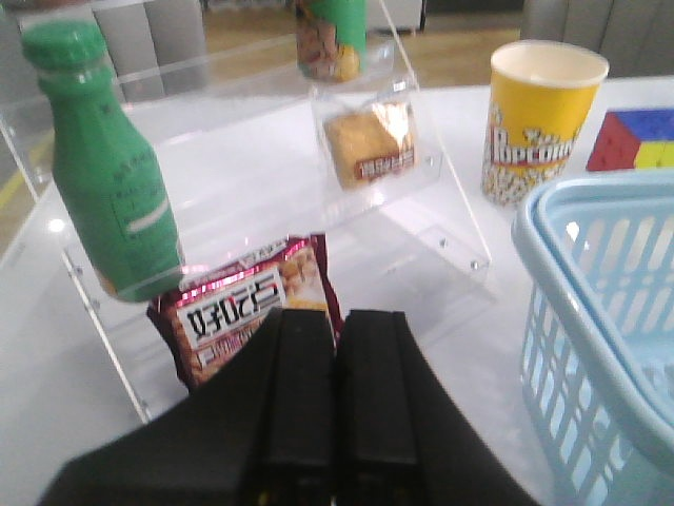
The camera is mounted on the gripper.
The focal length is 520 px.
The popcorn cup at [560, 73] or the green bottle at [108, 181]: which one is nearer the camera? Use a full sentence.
Of the green bottle at [108, 181] and the popcorn cup at [560, 73], the one nearer the lens is the green bottle.

